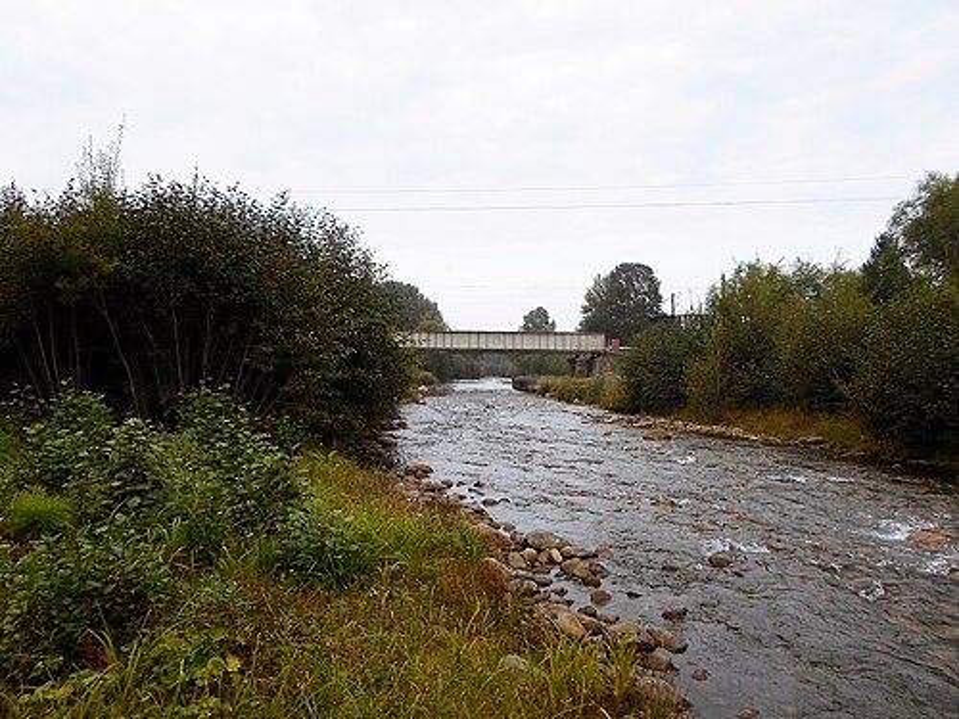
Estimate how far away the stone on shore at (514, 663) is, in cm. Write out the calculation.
Opposite edges: (500, 659), (529, 669)
True size ~ 24.2 cm
Size in pixels = sqrt((529 - 500)**2 + (669 - 659)**2) = 31 px
Focal length ~ 660 px
Distance = focal length * true size / size in pixels = 660 * 24.2 / 31 = 515.2 cm
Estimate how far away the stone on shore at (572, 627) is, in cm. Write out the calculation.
Opposite edges: (556, 615), (587, 635)
True size ~ 39.3 cm
Size in pixels = sqrt((587 - 556)**2 + (635 - 615)**2) = 37 px
Distance = focal length * true size / size in pixels = 660 * 39.3 / 37 = 701.0 cm
